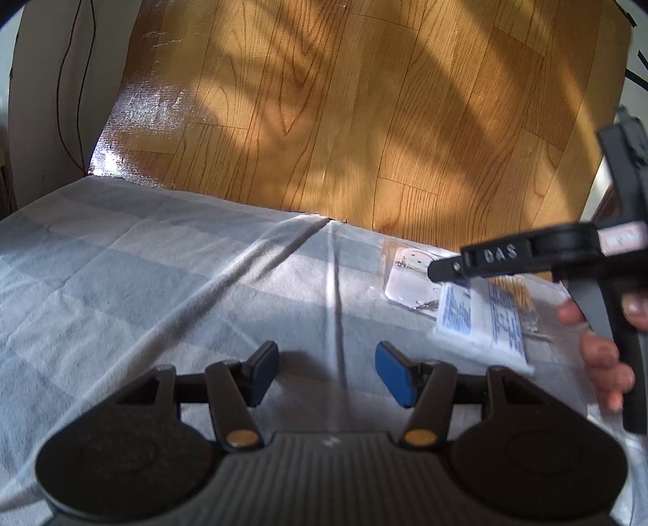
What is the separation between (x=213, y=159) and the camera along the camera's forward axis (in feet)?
1.11

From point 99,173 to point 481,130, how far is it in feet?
1.75

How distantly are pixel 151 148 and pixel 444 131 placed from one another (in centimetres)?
38.9

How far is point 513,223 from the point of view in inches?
15.76

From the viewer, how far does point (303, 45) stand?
0.957 ft

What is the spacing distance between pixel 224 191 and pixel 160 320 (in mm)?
214

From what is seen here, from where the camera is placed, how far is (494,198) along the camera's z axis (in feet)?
1.26

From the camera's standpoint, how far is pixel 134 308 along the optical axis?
6.34 inches

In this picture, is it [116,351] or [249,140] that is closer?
[116,351]

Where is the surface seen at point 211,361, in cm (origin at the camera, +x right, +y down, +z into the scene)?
(-6.5, 4.5, 15.0)

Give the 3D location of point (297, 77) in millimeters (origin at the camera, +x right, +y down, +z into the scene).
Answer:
(-43, -252, 318)

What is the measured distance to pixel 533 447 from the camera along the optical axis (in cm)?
4.8

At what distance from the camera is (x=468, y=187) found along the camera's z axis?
0.38m

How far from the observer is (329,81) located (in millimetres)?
319

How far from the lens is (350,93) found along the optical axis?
1.069 feet

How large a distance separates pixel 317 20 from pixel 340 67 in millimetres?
75

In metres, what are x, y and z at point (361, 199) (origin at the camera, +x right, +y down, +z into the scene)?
(0.037, -0.097, 0.364)

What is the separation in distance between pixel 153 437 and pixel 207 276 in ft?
0.53

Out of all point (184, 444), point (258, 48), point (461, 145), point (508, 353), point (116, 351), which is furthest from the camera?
point (461, 145)

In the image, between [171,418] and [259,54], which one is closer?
[171,418]

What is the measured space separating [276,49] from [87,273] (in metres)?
0.33

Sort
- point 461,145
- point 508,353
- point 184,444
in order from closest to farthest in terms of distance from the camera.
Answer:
point 184,444 < point 508,353 < point 461,145

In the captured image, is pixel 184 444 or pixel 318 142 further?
pixel 318 142
